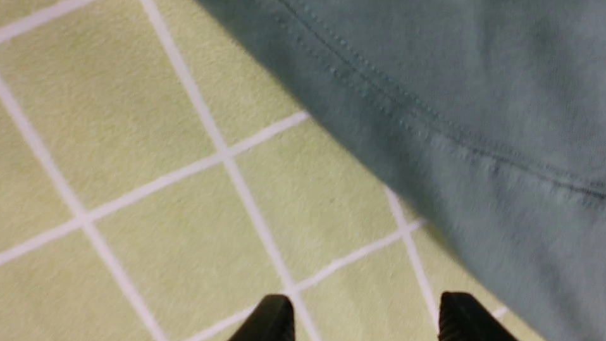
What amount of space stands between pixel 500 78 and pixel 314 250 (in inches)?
2.88

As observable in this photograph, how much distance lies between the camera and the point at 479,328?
94 mm

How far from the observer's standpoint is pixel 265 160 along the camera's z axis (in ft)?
0.52

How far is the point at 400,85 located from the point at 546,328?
0.344ft

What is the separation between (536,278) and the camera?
7.21 inches

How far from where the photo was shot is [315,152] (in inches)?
6.36

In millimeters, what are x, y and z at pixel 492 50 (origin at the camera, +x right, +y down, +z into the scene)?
(52, -33, 157)

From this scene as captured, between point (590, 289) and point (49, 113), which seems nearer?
point (49, 113)

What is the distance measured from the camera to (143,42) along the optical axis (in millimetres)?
143

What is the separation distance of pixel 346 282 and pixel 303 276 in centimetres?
1.4

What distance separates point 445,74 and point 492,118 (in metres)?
0.02

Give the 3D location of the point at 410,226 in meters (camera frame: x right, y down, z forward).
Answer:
(0.033, 0.017, 0.175)

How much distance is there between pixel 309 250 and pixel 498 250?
0.06 m

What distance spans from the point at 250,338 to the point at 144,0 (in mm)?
87

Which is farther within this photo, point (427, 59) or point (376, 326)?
point (376, 326)

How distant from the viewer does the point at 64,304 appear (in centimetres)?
15.9

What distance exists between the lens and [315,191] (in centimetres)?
16.5

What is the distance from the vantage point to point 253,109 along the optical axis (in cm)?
15.4

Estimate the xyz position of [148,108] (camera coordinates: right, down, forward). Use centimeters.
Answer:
(-3.8, -1.5, 14.8)

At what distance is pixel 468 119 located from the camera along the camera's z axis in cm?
16.1

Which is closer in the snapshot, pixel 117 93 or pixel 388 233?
pixel 117 93
